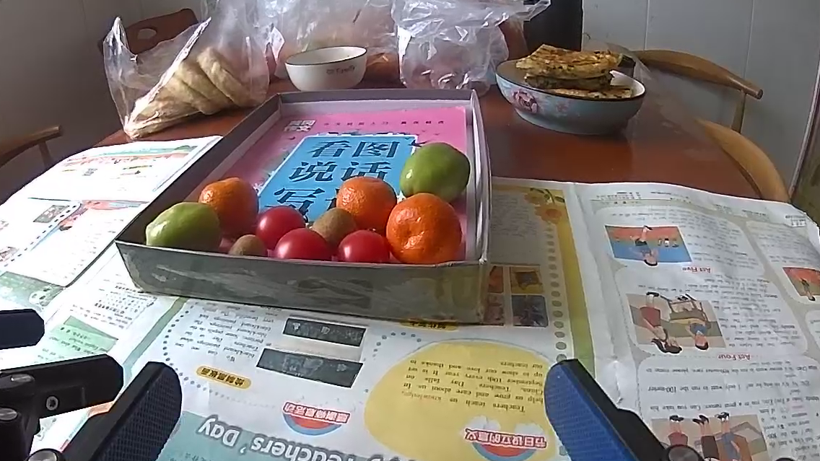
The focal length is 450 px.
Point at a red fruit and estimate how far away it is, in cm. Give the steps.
Position in the image: (299, 244)
Edge pixels: (278, 242), (328, 245)
Apparent size = √((328 - 278)² + (245 - 242)²) = 50 px
Real size ≈ 2.8 cm
Distance from the camera = focal length · real size / apparent size = 450 · 2.8 / 50 = 25.2 cm
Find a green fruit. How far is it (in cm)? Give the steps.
Position in the image: (436, 169)
Edge pixels: (403, 167), (469, 175)
Apparent size = √((469 - 403)² + (175 - 167)²) = 66 px
Real size ≈ 4.5 cm
Distance from the camera = focal length · real size / apparent size = 450 · 4.5 / 66 = 30.7 cm
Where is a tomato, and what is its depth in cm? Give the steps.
Position in the image: (364, 244)
Edge pixels: (338, 246), (389, 246)
Apparent size = 389 - 338 = 51 px
Real size ≈ 2.7 cm
Distance from the camera = focal length · real size / apparent size = 450 · 2.7 / 51 = 23.8 cm
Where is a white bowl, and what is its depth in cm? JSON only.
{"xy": [324, 68], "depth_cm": 53.1}
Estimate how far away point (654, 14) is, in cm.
94.9
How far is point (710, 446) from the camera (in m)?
0.139
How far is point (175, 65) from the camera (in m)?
0.509
